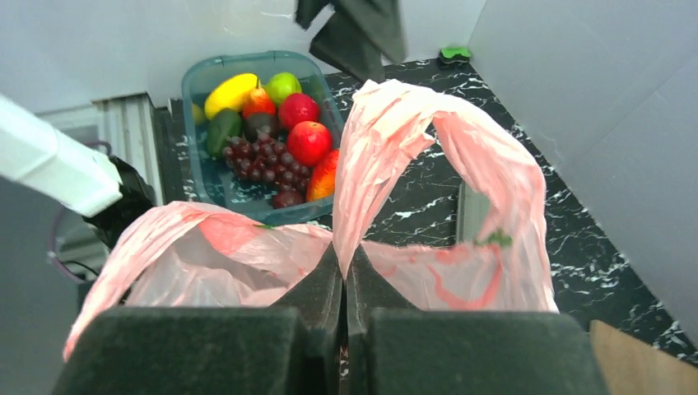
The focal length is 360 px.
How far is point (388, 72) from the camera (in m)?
0.828
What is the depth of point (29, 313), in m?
0.469
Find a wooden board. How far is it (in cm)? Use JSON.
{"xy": [640, 370], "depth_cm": 52.1}
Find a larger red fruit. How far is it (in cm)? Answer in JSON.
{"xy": [309, 144], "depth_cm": 59.4}
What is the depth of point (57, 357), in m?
0.446
